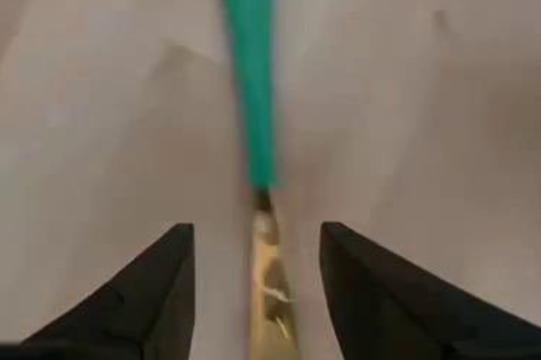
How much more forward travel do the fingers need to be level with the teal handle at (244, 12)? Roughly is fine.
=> 7cm
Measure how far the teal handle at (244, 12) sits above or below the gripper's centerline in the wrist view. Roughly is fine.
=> 5cm up
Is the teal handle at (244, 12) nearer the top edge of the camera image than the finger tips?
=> yes
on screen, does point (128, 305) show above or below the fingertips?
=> below
